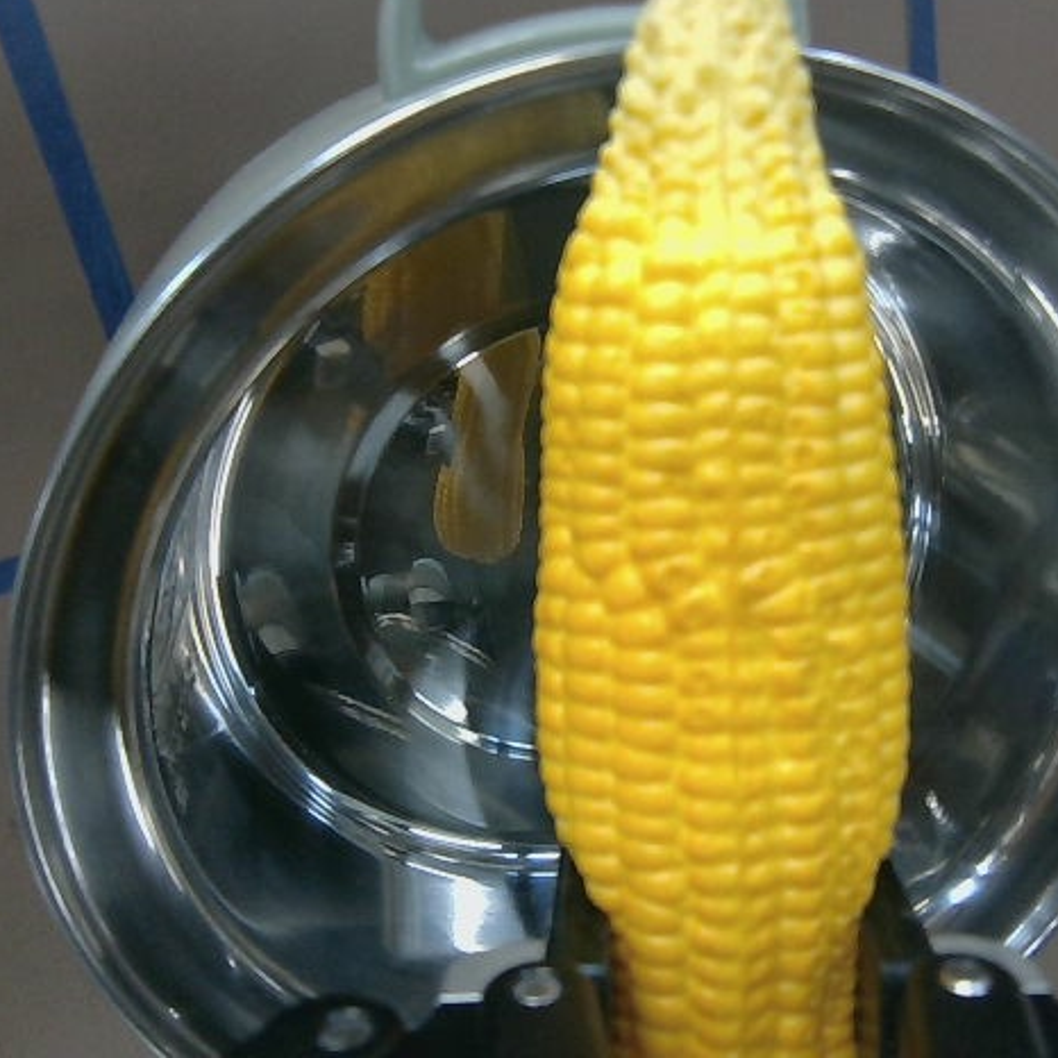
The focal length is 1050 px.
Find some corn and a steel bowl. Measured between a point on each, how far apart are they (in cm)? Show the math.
Corn: at (723, 605), depth ≈ 11.9 cm
Steel bowl: at (328, 684), depth ≈ 27.6 cm
Difference across the image ≈ 9.8 cm
Depth difference = 27.6 - 11.9 = 15.7 cm
Distance = √(difference across the image² + depth difference²) = √(9.8² + 15.7²) = 18.5 cm
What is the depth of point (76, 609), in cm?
17.0
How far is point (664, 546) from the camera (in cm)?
11.8
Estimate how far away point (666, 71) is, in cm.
12.2
